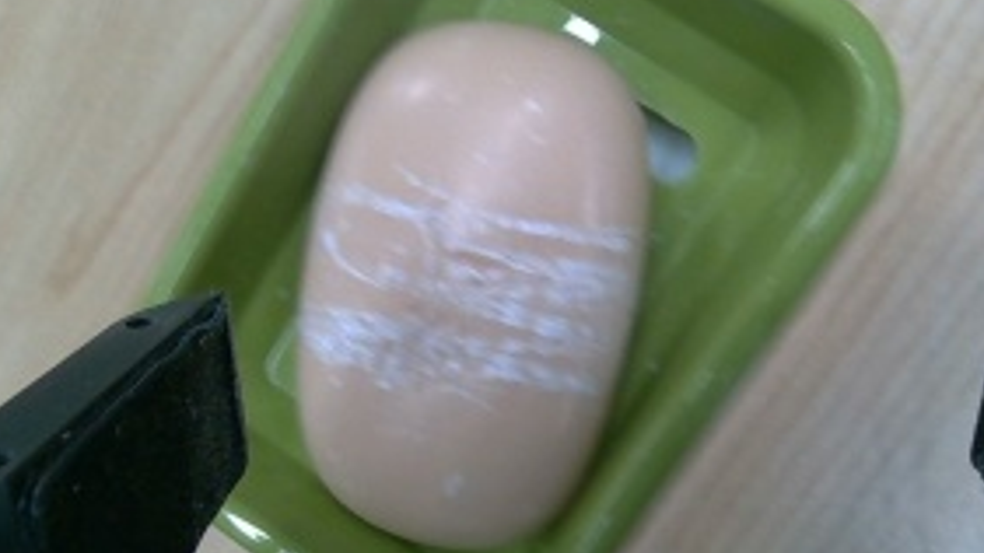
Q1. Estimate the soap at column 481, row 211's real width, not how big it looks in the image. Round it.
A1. Approx. 5 centimeters.

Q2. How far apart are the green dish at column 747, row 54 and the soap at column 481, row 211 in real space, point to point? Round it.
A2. Approx. 5 centimeters.

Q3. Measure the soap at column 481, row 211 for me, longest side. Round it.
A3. Approx. 9 centimeters.

